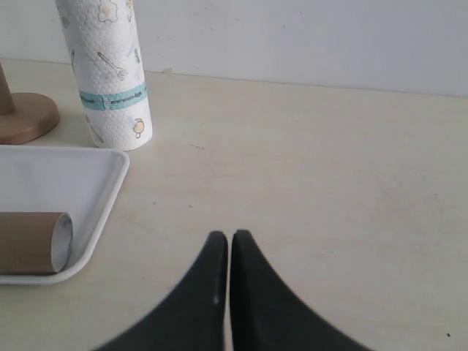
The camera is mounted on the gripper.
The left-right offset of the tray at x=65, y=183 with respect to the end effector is 18.6 centimeters left.
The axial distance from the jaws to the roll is 31.7 centimeters.
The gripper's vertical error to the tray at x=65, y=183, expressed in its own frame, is 9.6 centimeters down.
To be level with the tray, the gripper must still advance 27.7 centimeters.
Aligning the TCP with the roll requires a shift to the left.
